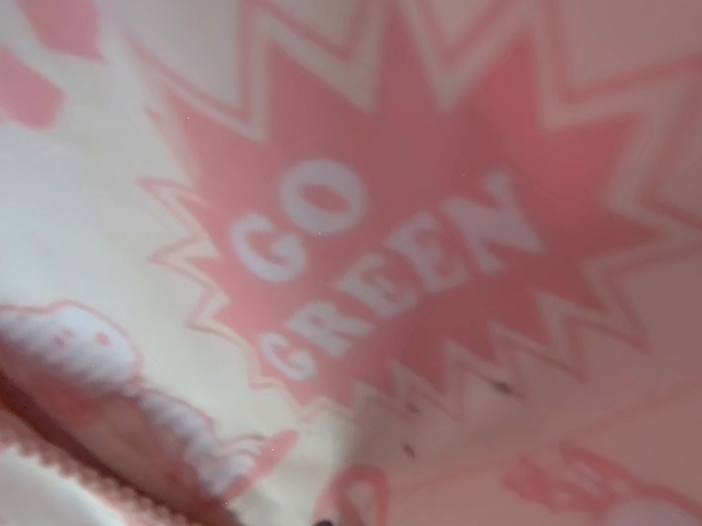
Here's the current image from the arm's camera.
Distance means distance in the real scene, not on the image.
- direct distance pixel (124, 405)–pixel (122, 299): 2.8 cm
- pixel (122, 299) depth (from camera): 9.0 cm
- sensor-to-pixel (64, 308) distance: 9.6 cm
